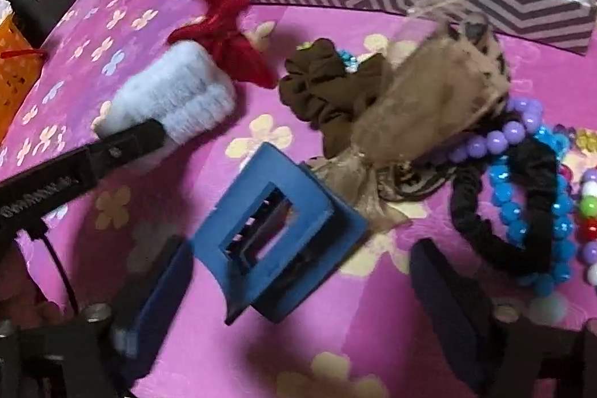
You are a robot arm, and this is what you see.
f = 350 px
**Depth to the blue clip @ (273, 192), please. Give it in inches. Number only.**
6

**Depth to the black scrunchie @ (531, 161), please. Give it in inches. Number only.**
4

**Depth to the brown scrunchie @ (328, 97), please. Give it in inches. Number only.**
6

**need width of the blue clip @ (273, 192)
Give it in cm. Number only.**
6

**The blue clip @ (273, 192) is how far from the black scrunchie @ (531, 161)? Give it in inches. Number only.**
4

